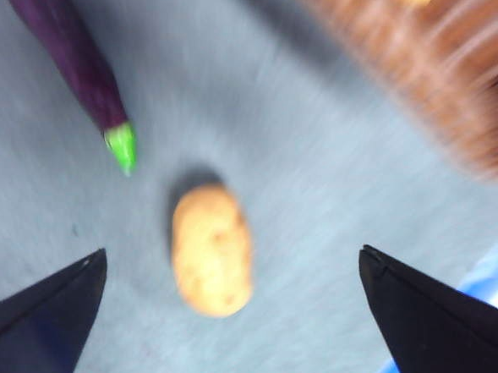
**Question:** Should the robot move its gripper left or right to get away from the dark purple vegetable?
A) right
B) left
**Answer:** A

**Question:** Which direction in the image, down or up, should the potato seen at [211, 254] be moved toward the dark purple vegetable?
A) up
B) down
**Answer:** A

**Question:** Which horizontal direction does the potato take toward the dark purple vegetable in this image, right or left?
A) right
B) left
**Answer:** B

